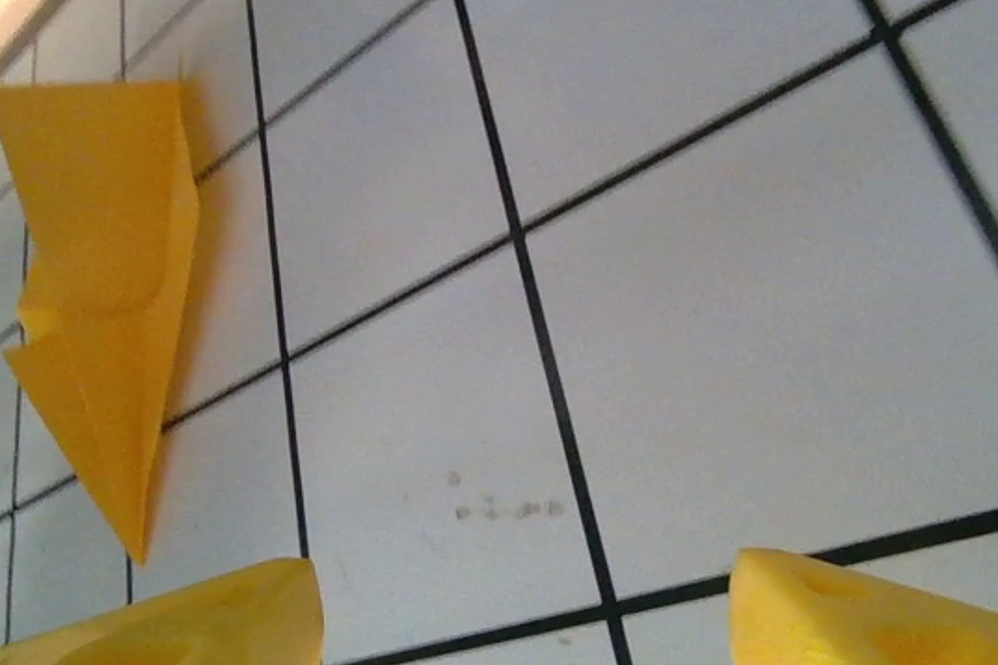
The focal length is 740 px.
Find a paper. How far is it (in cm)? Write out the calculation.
Location: (97, 155)
Edges: (89, 87), (118, 535)
Size in pixels = √((118 - 89)² + (535 - 87)²) = 449 px
Real size ≈ 18.7 cm
Distance from the camera = focal length × real size / size in pixels = 740 × 18.7 / 449 = 30.8 cm
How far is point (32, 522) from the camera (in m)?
0.334
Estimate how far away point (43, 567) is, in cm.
32.0
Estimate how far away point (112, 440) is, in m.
0.281
